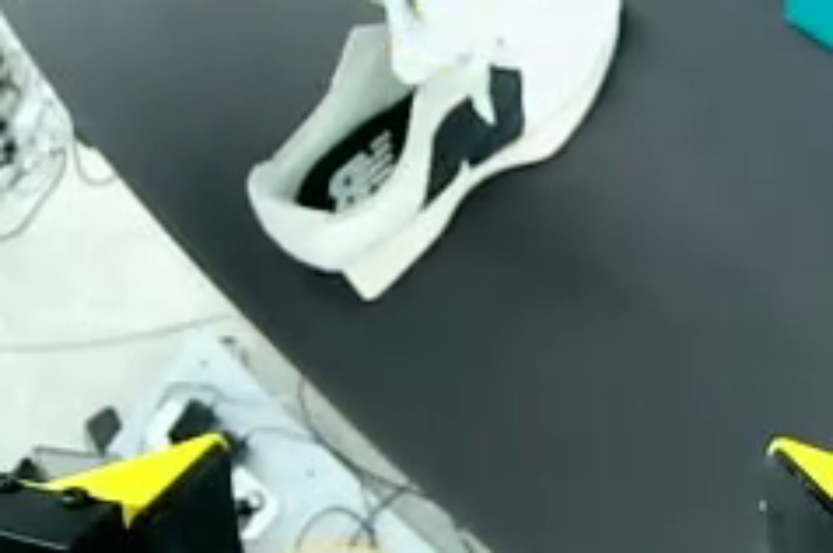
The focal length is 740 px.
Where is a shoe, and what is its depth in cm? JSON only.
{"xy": [477, 75], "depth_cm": 44.3}
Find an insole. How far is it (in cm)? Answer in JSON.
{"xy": [351, 169], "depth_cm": 47.6}
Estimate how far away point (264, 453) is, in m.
1.115
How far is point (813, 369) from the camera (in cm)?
42.5
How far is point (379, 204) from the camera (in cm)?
42.7
